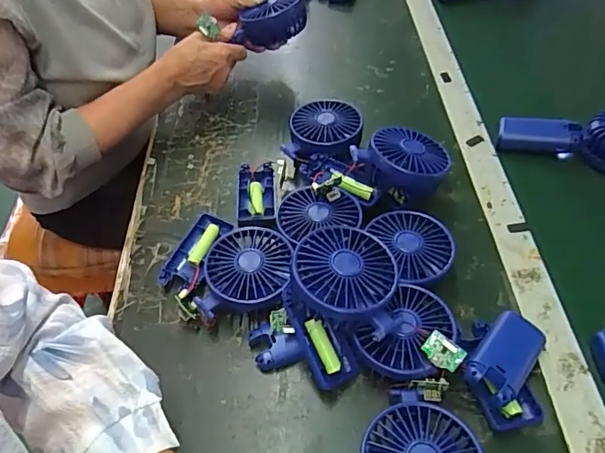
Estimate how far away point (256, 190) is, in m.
0.569
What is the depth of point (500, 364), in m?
0.407
